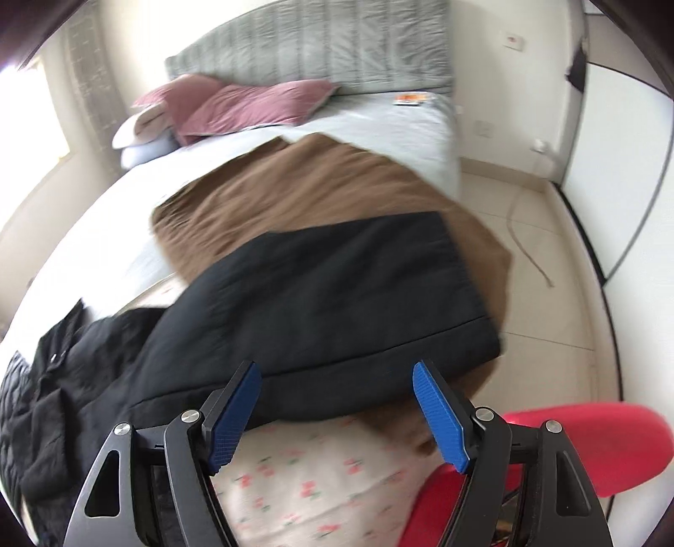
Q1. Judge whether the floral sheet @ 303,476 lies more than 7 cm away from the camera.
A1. Yep

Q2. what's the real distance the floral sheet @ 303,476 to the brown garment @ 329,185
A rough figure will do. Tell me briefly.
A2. ~34 cm

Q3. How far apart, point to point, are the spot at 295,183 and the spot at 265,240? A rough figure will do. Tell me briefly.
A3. About 16 cm apart.

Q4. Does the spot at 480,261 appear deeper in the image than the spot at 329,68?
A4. Nope

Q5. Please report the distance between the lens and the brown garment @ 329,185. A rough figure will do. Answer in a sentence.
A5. The brown garment @ 329,185 sits about 34 cm away.

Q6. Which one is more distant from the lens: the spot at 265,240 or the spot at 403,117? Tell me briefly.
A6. The spot at 403,117.

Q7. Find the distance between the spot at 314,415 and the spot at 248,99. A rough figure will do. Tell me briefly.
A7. 123 cm

